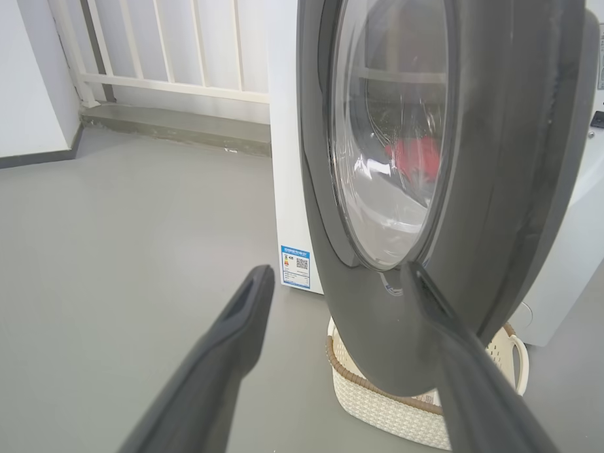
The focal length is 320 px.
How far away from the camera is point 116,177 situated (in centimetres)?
136.7

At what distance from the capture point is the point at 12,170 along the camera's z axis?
4.723 feet

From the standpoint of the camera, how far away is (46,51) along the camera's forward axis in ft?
4.824

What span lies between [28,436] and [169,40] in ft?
5.004

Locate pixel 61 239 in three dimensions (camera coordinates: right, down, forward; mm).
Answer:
(-690, 39, 1004)

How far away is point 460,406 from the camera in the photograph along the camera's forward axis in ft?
0.191

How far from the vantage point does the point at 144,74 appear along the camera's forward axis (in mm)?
1655

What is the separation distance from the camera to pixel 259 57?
138.4 cm

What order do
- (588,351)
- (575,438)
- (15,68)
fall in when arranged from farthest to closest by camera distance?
1. (15,68)
2. (588,351)
3. (575,438)

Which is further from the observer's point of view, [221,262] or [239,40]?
[239,40]

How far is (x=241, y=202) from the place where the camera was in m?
1.174

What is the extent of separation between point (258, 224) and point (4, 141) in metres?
1.188

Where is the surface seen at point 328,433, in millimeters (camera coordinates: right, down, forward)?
(43, 344, 510)

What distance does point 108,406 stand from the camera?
57.0 centimetres

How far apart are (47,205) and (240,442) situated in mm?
1100

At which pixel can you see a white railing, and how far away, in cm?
(166, 50), 153.2 cm

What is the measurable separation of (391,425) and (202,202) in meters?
0.944

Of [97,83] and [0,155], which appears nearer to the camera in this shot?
[0,155]
